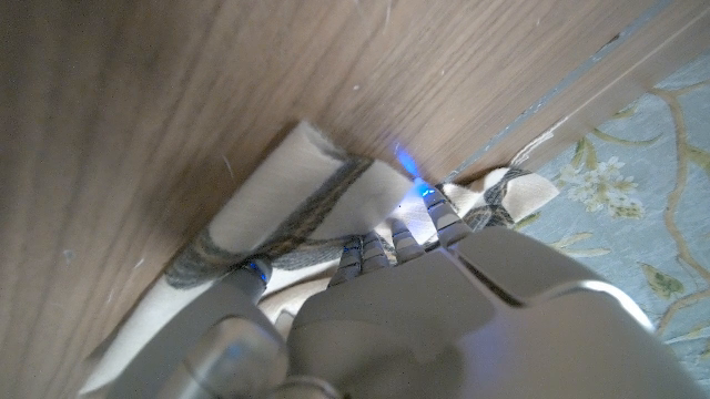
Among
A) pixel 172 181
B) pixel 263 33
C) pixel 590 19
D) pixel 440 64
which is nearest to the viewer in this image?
pixel 263 33

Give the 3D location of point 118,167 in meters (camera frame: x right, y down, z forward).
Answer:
(-0.068, -0.010, 0.072)

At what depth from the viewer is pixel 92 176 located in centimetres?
7.1

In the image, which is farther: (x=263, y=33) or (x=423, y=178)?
(x=423, y=178)

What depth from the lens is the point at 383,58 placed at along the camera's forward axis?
0.291 feet

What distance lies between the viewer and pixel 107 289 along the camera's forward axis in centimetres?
11.1

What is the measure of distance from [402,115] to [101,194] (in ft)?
0.383

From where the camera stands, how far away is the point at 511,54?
0.125m

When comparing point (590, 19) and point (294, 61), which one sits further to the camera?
point (590, 19)

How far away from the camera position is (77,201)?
74 millimetres

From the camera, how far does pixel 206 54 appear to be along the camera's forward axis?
0.062 metres

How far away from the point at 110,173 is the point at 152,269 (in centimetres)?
6.0

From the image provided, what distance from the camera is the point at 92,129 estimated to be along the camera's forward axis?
0.062 m

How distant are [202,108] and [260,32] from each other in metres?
0.026

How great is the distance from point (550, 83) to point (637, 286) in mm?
340

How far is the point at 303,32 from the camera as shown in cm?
6.9

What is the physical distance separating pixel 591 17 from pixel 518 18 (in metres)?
0.067

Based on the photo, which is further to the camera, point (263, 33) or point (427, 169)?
point (427, 169)

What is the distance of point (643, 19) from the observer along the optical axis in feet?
0.545

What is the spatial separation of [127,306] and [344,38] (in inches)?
6.18

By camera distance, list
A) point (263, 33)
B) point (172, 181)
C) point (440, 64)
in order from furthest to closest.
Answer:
point (440, 64) > point (172, 181) > point (263, 33)

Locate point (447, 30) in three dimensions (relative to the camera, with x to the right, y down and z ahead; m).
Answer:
(0.037, -0.061, 0.093)

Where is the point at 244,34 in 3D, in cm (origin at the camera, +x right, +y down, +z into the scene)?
(-2.7, -4.0, 6.2)
